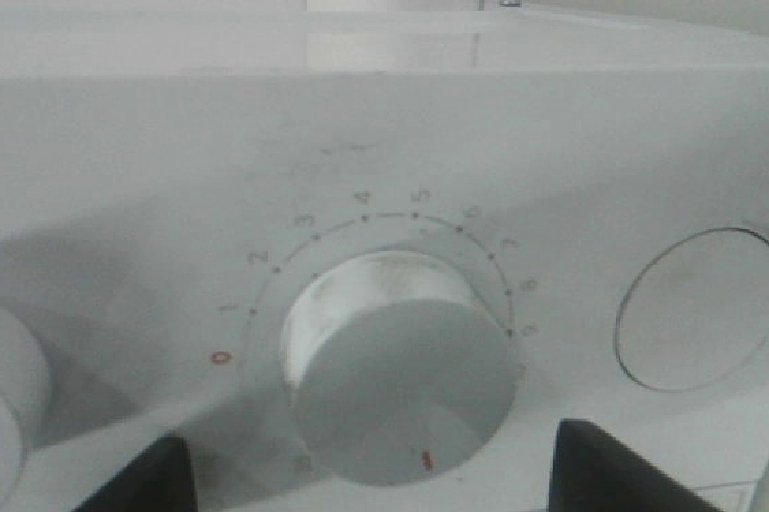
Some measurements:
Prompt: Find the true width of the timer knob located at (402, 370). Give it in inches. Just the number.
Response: 1.4

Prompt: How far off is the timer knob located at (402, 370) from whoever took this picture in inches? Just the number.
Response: 4.2

